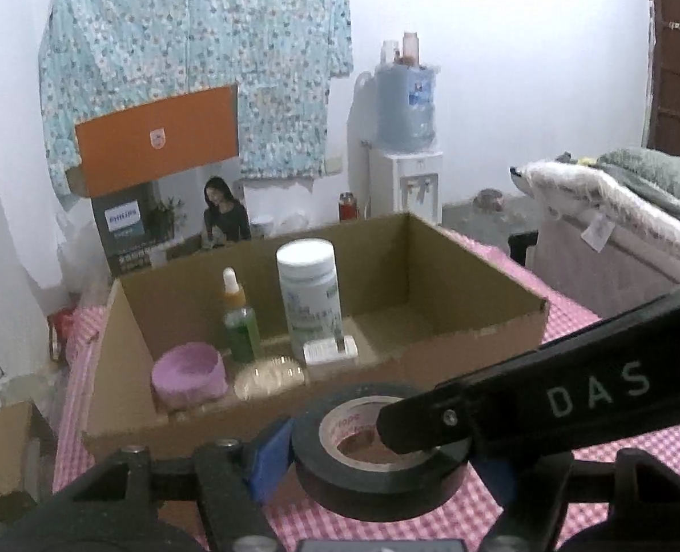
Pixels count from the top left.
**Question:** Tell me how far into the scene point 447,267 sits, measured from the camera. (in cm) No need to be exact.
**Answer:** 39 centimetres.

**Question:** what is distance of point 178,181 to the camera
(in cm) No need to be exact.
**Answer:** 109 centimetres.

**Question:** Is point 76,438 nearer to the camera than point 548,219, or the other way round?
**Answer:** Point 76,438.

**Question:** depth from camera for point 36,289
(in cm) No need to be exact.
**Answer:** 118 centimetres.

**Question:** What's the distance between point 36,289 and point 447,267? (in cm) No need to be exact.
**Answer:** 139 centimetres.

